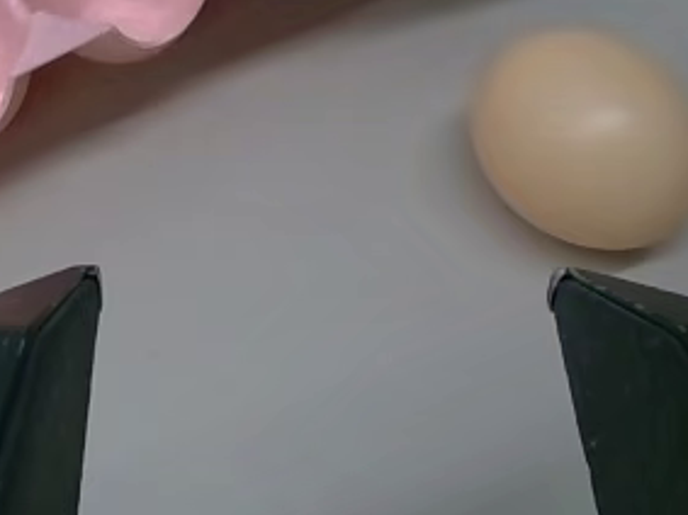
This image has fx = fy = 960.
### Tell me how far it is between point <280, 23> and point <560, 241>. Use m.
0.083 m.

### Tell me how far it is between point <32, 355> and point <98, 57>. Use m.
0.134 m.

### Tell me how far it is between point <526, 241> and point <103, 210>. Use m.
0.087 m.

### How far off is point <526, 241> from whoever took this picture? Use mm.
197 mm.

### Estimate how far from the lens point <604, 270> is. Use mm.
195 mm.

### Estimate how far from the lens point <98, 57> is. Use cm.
19.3 cm.

